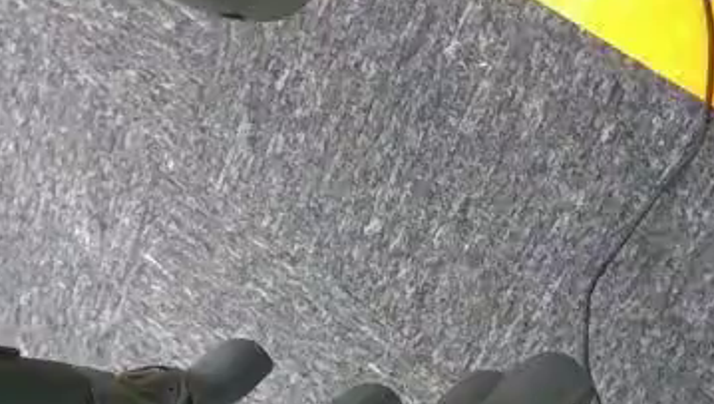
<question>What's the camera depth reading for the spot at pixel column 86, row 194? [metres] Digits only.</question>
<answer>0.935</answer>
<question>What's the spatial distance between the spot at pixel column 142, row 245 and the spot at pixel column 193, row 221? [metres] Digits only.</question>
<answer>0.084</answer>
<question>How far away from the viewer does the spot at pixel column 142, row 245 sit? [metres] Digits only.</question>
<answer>0.906</answer>
